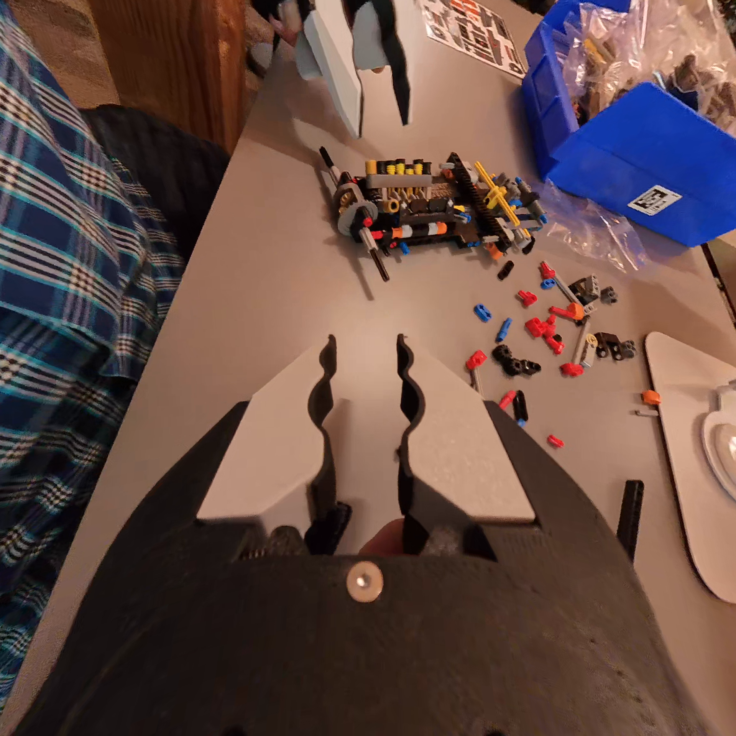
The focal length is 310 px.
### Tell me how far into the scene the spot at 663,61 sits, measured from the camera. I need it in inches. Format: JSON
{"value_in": 10.7}

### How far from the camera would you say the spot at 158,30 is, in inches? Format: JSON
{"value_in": 17.6}

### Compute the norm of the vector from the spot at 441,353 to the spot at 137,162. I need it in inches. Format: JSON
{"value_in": 12.2}

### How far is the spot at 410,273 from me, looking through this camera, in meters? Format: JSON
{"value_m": 0.231}

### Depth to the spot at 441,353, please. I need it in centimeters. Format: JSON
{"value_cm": 21.5}

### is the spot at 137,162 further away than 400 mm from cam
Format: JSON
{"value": false}

